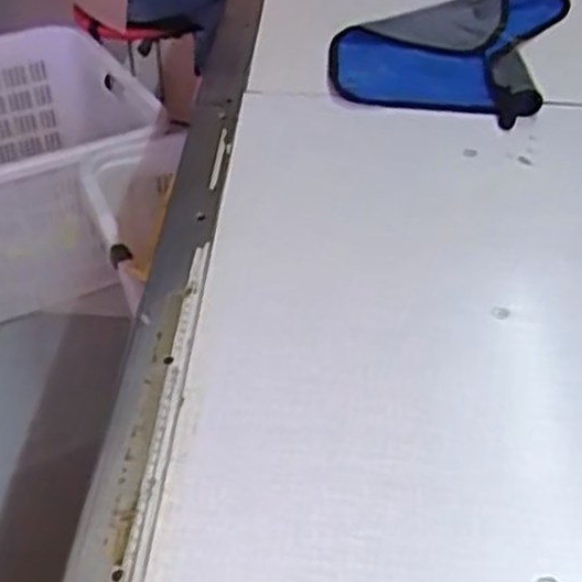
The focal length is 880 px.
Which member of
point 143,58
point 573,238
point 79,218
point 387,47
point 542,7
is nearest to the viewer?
point 573,238

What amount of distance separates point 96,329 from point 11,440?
0.310 meters

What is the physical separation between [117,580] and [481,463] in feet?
0.821

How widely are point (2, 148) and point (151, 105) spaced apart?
50.9 cm

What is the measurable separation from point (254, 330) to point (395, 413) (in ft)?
0.446

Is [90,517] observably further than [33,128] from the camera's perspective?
No

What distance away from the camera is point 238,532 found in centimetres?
54.0

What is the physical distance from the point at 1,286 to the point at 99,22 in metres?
0.612

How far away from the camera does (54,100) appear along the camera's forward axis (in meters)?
2.052

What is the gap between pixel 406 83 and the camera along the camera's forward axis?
1.063 m

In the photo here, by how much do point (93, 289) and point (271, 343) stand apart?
1.299 m

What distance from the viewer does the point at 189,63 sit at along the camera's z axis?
6.804 ft

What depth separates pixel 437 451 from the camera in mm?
600

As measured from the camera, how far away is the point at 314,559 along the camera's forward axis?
20.77 inches

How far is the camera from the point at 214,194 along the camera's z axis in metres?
0.837

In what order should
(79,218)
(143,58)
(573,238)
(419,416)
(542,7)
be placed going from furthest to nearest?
(143,58)
(79,218)
(542,7)
(573,238)
(419,416)

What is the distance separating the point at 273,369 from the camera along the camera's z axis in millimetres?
653

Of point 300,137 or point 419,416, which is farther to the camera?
point 300,137

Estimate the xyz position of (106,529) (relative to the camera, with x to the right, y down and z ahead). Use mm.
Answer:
(-114, 148, 541)

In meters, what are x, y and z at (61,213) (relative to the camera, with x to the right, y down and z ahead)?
(-0.472, -0.159, 1.820)

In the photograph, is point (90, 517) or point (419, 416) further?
point (419, 416)

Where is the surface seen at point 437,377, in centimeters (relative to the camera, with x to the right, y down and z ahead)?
(11.1, 6.6, 66.0)

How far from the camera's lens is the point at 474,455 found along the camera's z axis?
0.597 metres
